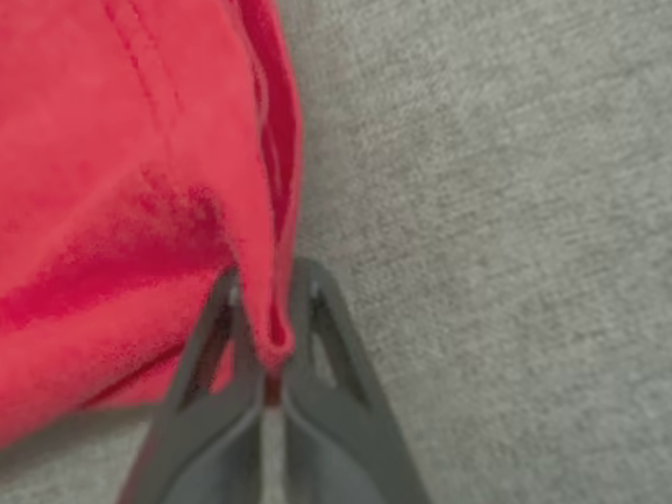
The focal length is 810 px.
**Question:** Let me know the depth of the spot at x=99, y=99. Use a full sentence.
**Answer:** The spot at x=99, y=99 sits 13.1cm from the camera.

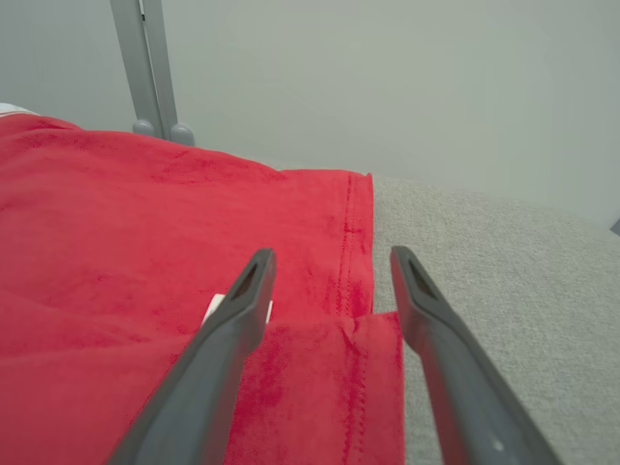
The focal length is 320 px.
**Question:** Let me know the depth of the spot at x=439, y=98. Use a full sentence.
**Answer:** The spot at x=439, y=98 sits 51.5cm from the camera.

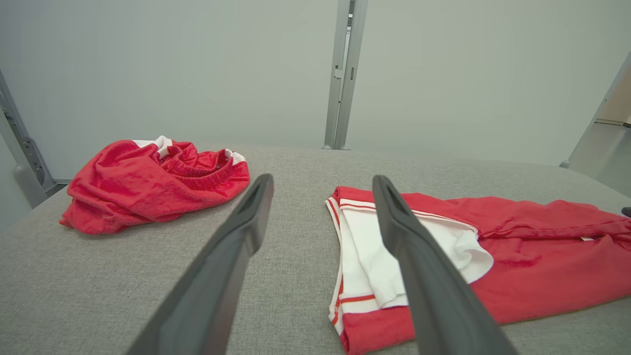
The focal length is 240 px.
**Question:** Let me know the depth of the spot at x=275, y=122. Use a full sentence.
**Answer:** The spot at x=275, y=122 sits 79.3cm from the camera.

